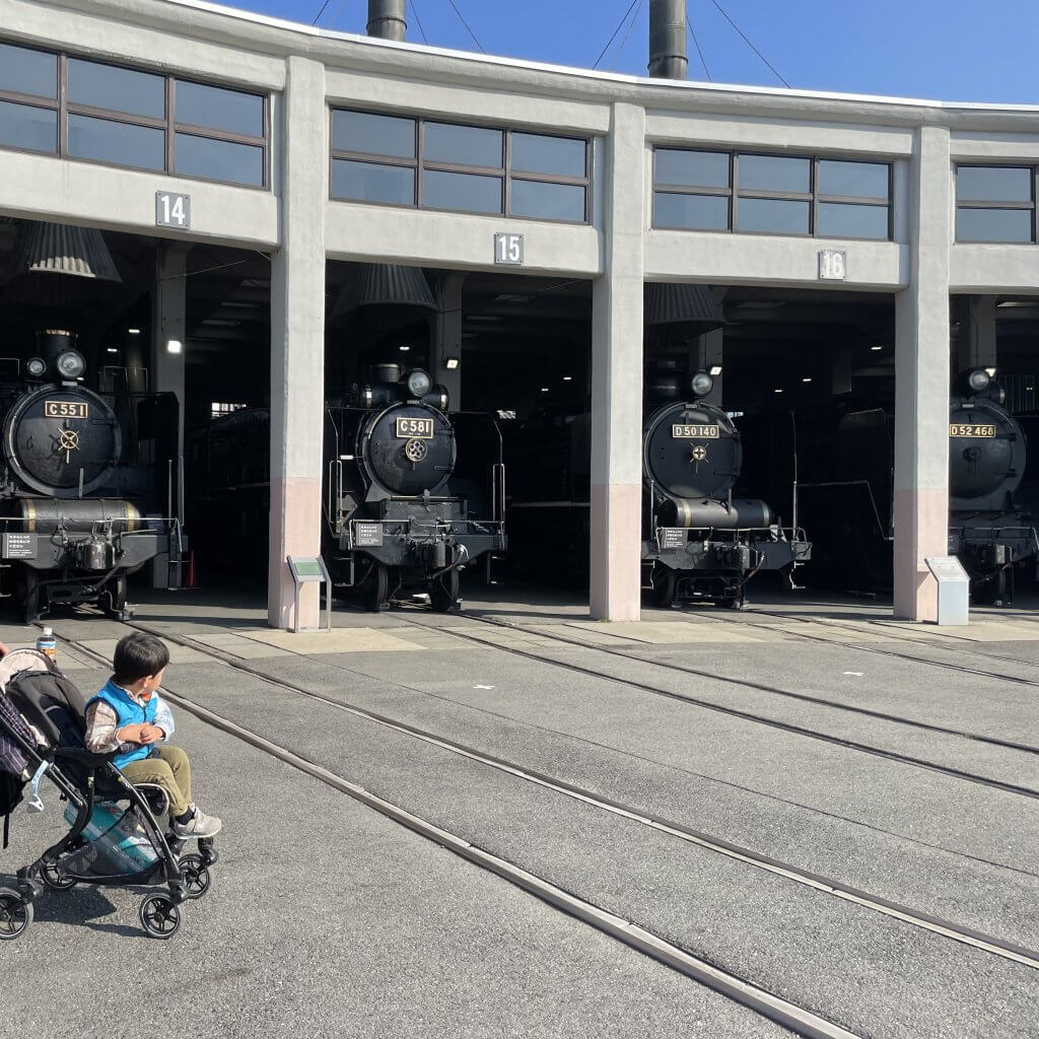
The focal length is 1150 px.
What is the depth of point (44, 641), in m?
4.984
